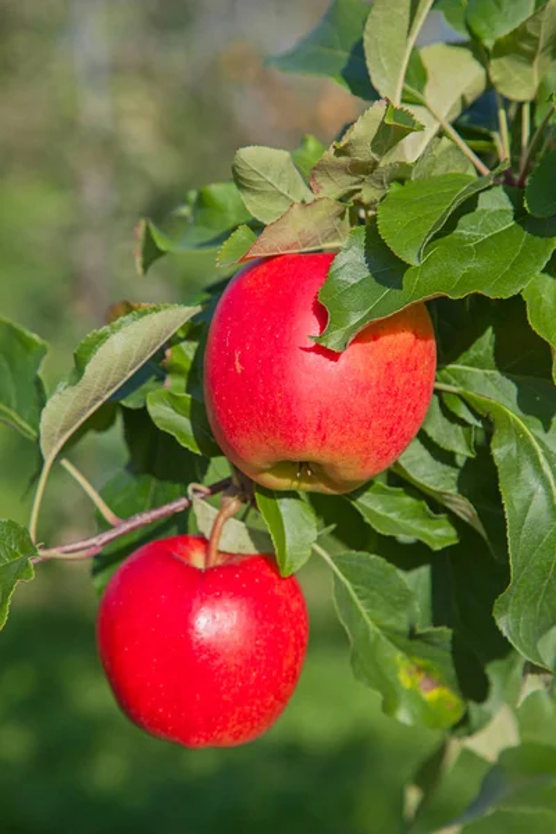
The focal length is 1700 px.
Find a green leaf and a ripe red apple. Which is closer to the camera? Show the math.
Green leaf: at (395, 642), depth ~ 58.8 cm
Ripe red apple: at (310, 382), depth ~ 52.8 cm
Compare the depths: 52.8 < 58.8
Closer: ripe red apple
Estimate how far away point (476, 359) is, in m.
0.558
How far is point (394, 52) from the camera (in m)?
0.572
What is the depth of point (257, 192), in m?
0.545
